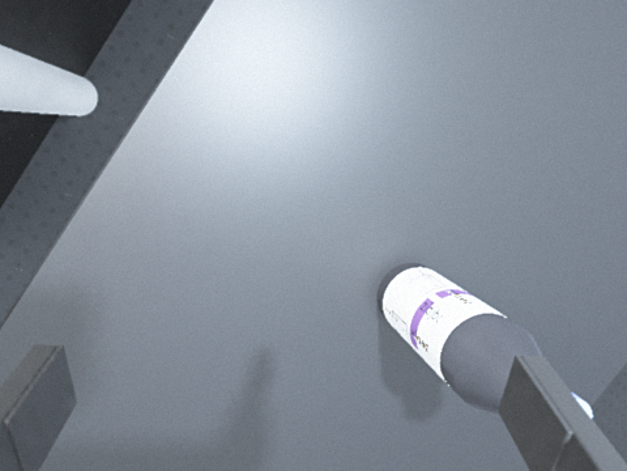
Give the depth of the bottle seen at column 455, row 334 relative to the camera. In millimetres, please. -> It's roughly 289 millimetres from the lens.
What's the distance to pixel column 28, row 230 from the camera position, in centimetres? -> Depth: 106.9 centimetres.
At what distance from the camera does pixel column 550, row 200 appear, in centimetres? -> The camera is 41.9 centimetres from pixel column 550, row 200.
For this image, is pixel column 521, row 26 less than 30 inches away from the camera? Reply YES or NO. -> YES.
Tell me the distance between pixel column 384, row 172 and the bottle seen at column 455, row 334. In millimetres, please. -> Approximately 147 millimetres.
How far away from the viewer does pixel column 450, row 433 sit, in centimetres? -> 45.8 centimetres.
